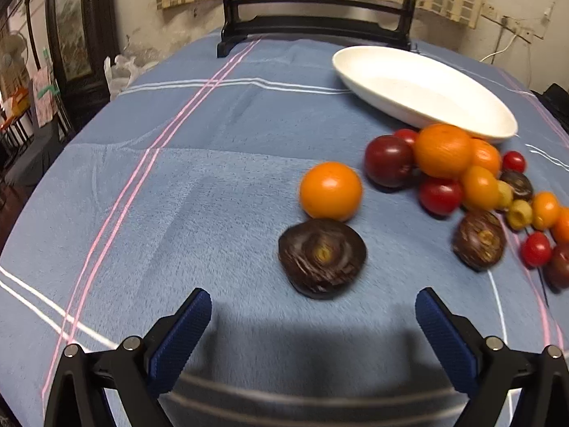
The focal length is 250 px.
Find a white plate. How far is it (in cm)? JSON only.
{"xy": [414, 88], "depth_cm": 29.7}
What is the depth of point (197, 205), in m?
0.164
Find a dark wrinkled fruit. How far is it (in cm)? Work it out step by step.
Location: (321, 255)
Endpoints: (286, 274), (360, 237)
Size in the image = √((360 − 286)² + (274 − 237)²) = 83 px
Physical size ≈ 4.3 cm
Distance from the camera = focal length × physical size / size in the image = 250 × 4.3 / 83 = 13.0 cm
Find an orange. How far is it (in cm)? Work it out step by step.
Location: (331, 189)
Endpoints: (300, 187), (362, 194)
Size in the image = √((362 − 300)² + (194 − 187)²) = 62 px
Physical size ≈ 3.7 cm
Distance from the camera = focal length × physical size / size in the image = 250 × 3.7 / 62 = 14.9 cm
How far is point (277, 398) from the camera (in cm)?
9.9
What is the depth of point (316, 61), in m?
0.341
